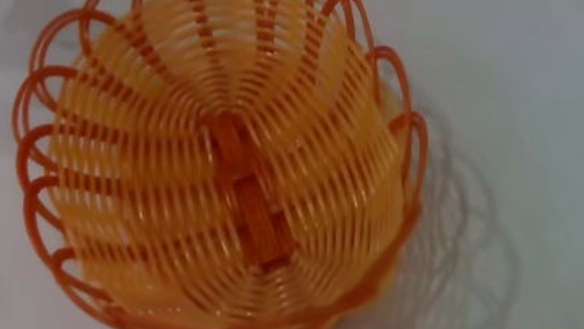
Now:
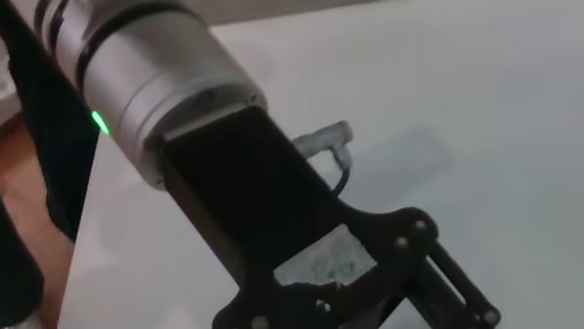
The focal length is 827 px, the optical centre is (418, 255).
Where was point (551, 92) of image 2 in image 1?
out of view
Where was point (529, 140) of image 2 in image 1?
out of view
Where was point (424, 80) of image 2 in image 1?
out of view
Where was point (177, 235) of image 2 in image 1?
out of view
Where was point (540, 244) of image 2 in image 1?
out of view
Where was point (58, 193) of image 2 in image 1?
out of view
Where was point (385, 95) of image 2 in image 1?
out of view
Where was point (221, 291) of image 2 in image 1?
out of view
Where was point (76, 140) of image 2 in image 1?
out of view
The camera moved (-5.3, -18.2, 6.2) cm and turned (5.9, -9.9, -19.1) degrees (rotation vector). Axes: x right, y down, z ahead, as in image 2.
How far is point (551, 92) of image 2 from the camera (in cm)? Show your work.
Same point in image 1: out of view, so can't triangulate
Depth: about 51.0 cm
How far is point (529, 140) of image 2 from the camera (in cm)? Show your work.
Same point in image 1: out of view, so can't triangulate
Depth: about 48.1 cm
